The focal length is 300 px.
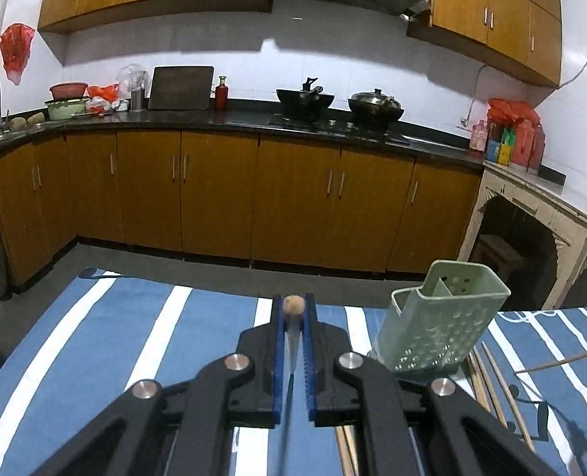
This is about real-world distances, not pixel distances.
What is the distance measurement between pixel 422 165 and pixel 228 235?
1.061 metres

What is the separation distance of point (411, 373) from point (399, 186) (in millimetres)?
1236

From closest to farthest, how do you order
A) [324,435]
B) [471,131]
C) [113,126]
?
1. [324,435]
2. [113,126]
3. [471,131]

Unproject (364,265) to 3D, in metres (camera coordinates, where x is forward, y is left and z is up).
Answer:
(1.639, -0.399, -0.153)

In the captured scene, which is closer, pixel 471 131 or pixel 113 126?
pixel 113 126

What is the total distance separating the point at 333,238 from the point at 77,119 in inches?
67.06

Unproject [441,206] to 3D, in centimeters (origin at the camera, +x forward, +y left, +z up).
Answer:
(146.1, -79.3, 16.4)

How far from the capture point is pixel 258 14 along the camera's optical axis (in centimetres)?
149.6

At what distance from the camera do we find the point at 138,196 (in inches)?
56.66

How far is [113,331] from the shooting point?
1.079 feet

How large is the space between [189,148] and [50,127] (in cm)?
88.0

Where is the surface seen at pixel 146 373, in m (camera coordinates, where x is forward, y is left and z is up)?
(0.289, 0.169, -0.157)

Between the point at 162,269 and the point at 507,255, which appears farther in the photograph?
the point at 162,269

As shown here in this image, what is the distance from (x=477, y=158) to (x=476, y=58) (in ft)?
2.646

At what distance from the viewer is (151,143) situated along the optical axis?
1.313m

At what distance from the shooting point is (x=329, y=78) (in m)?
1.686

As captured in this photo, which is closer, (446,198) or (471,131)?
(446,198)

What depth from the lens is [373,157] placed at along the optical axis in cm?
135.8

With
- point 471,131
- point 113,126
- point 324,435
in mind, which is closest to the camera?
point 324,435

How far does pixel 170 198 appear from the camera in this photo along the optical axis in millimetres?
1451

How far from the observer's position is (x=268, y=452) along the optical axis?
0.233 m

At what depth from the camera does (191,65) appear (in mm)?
1632

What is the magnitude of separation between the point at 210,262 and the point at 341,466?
1.516 metres
